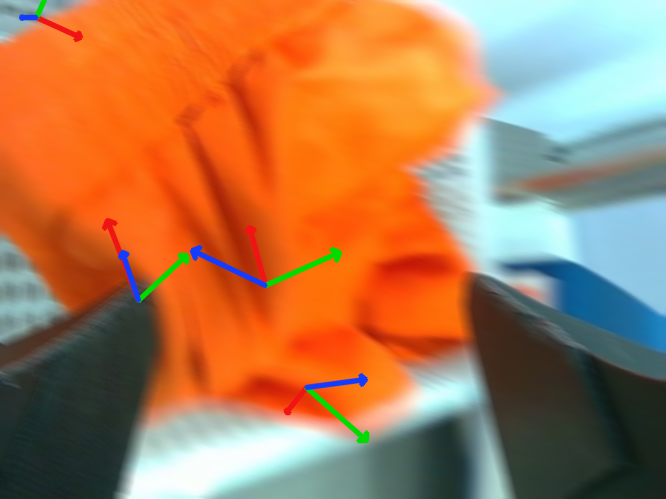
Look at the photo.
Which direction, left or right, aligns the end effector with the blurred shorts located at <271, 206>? Left
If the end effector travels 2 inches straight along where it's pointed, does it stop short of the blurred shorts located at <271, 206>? No
